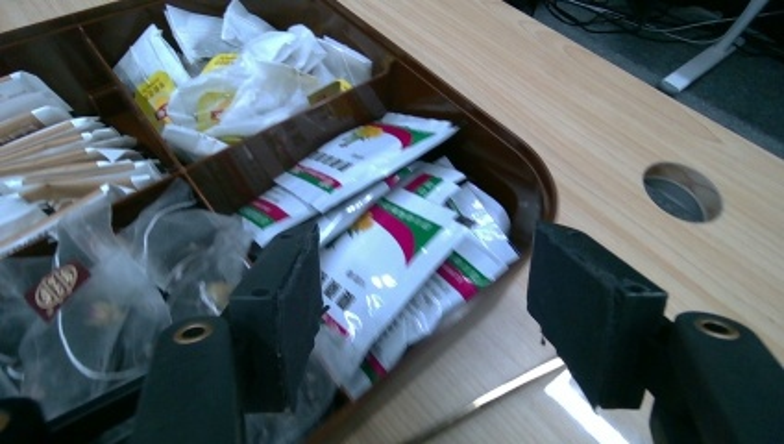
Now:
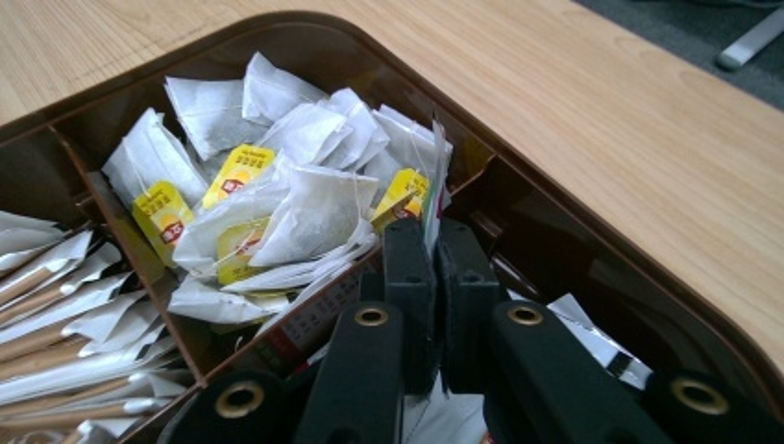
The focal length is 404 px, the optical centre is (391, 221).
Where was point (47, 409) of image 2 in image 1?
[79, 179]
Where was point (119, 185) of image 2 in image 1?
[125, 80]
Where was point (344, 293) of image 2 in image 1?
[285, 139]
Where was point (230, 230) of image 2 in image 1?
[207, 94]
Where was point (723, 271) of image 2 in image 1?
[572, 169]
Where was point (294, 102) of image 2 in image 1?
[261, 33]
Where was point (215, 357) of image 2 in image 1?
[192, 171]
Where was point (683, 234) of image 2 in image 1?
[547, 146]
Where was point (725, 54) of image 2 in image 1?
[666, 81]
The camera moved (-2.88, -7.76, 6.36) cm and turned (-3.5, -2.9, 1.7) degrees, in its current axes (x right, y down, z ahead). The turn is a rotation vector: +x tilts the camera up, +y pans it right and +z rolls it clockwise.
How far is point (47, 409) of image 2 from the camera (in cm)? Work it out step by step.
Same point in image 1: (79, 179)
Lens distortion: small
Corrected for the turn = (79, 179) rotated by (3.5, 2.9, -1.7) degrees = (107, 165)
Disparity in y = 165 - 409 = -244 px
Pixels from centre = 165 - 221 = -56 px
Depth = (focal length * move down - pixels from centre * move ahead) / disparity = (404 * (-7.76) - (-56) * 6.36) / (-244) = (-3135.04 - (-356.16)) / (-244) = -2778.88 / (-244) = 11.4 cm
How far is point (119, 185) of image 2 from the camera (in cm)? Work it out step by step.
Same point in image 1: (125, 80)
Lens distortion: small
Corrected for the turn = (125, 80) rotated by (3.5, 2.9, -1.7) degrees = (144, 64)
Disparity in y = 64 - 185 = -121 px
Pixels from centre = 64 - 221 = -157 px
Depth = (focal length * move down - pixels from centre * move ahead) / disparity = (404 * (-7.76) - (-157) * 6.36) / (-121) = (-3135.04 - (-998.52)) / (-121) = -2136.52 / (-121) = 17.7 cm
